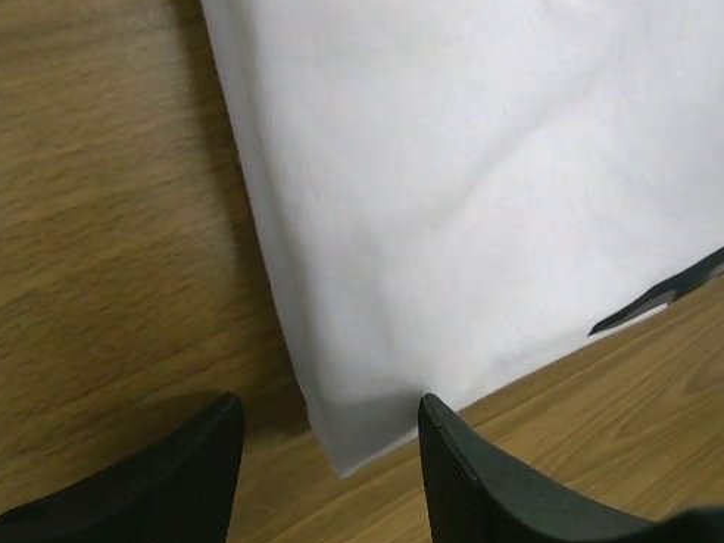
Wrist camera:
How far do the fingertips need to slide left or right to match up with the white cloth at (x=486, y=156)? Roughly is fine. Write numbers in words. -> right by four centimetres
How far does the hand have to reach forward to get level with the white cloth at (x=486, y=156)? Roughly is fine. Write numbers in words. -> four centimetres
